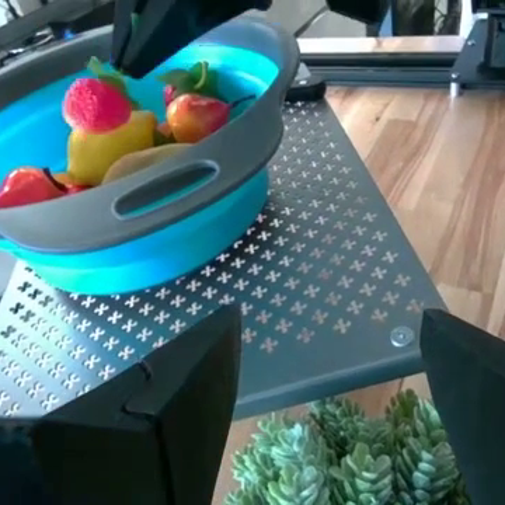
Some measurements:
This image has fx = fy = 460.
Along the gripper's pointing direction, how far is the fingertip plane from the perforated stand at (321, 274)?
10.9cm
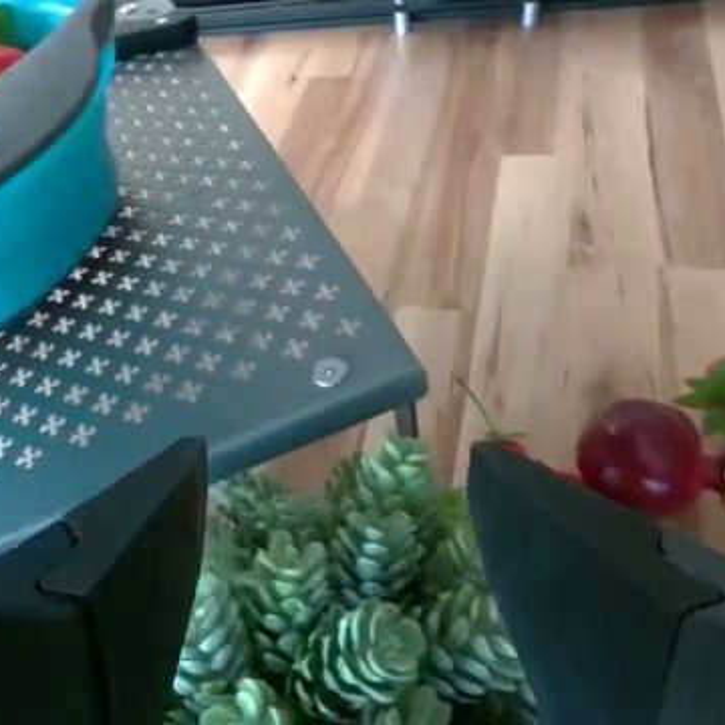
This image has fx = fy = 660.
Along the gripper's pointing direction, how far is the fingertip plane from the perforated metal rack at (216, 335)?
9.5cm
